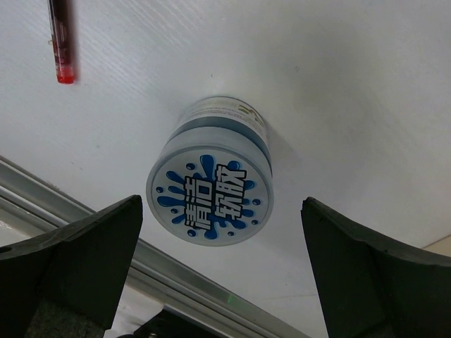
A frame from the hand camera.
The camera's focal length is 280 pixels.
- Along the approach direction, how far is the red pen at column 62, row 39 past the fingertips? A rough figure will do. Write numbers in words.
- Eight centimetres.
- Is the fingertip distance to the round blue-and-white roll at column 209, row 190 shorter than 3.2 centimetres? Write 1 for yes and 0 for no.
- 1
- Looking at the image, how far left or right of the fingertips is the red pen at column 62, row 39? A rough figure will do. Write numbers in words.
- Nine centimetres to the left.
